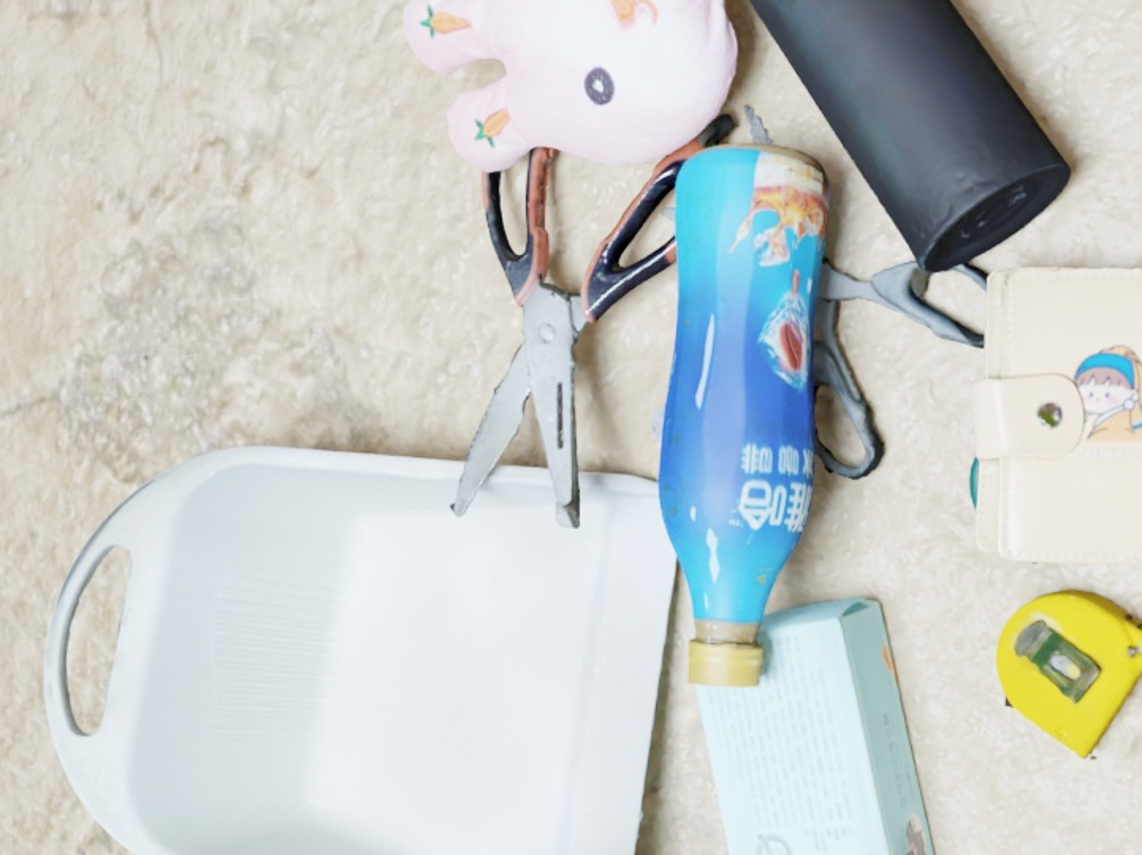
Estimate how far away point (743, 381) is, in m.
0.567
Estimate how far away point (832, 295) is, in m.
0.628
